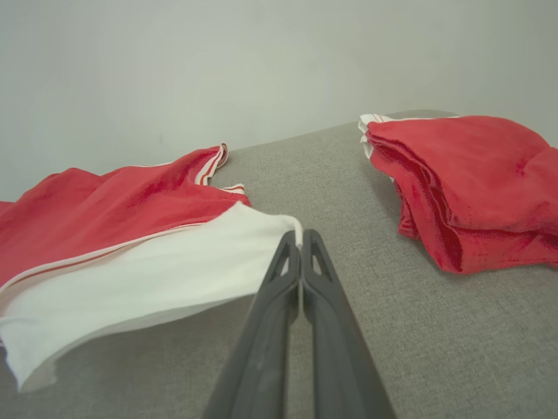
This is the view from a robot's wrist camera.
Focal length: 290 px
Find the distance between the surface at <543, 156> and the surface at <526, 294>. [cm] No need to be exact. around 12 cm
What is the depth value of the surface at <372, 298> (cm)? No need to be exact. around 16 cm
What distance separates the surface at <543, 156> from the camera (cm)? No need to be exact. around 20 cm
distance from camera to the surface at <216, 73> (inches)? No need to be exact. around 21 in
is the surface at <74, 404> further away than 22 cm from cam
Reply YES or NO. NO
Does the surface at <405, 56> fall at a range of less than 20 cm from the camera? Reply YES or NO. NO
